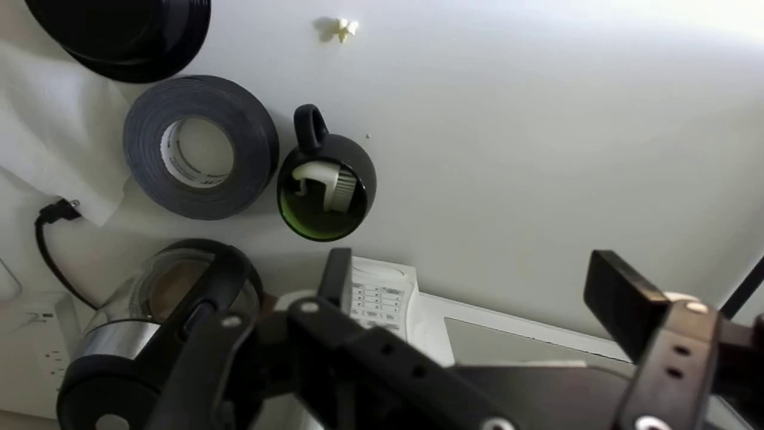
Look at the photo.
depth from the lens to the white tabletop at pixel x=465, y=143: 0.517 m
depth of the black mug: 0.440 m
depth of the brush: 0.425 m
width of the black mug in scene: 0.096 m
